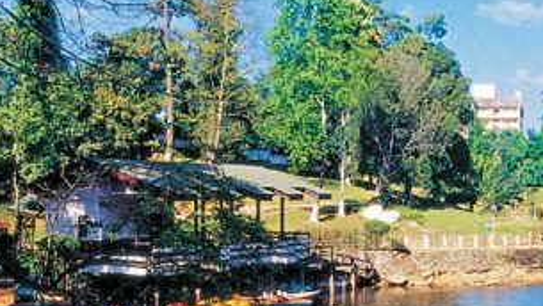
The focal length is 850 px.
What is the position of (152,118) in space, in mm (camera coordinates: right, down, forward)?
(-6404, -1884, 45297)

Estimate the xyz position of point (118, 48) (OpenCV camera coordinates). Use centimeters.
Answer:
(-152, -104, 835)

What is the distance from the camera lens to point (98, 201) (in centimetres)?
3312

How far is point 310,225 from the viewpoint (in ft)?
164

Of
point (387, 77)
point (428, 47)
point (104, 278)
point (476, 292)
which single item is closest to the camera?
point (104, 278)

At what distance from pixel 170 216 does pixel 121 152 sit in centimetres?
2868

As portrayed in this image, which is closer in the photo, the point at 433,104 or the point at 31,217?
the point at 31,217

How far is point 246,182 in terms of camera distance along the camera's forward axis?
116 feet

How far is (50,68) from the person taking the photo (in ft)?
21.7

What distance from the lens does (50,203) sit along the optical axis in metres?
31.0

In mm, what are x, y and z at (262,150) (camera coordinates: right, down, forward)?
(-716, -199, 65626)

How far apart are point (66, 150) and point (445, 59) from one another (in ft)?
143

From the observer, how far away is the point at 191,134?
1879 inches

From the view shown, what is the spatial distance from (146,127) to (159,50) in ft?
31.2

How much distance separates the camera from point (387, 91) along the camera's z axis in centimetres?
5786

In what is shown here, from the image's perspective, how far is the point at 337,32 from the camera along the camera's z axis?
189 feet

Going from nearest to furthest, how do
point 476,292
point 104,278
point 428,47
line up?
point 104,278 < point 476,292 < point 428,47

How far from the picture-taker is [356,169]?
59536 mm

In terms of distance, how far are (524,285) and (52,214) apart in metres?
28.9

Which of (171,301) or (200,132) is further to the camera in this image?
(200,132)

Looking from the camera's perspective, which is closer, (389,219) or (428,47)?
(389,219)

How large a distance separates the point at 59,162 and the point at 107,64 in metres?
30.1

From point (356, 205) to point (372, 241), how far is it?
33.9ft
